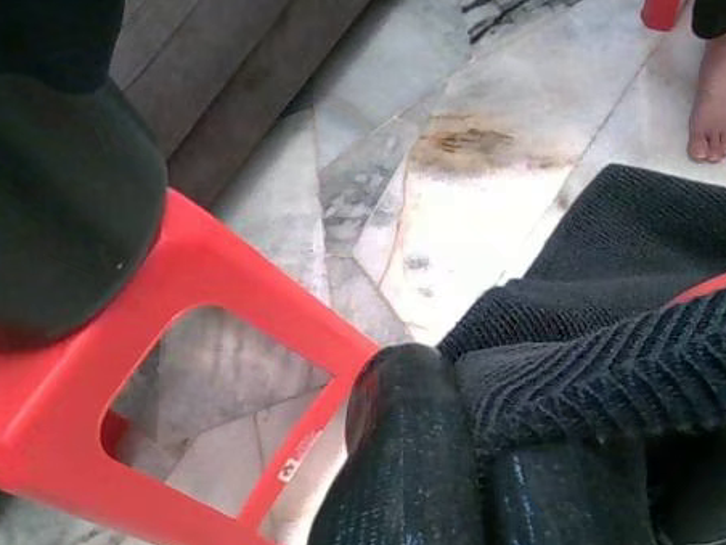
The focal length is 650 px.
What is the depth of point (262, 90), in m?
0.916
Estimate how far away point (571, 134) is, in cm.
93.2
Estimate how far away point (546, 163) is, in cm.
92.2
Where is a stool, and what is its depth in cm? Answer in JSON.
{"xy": [26, 422], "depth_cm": 46.9}
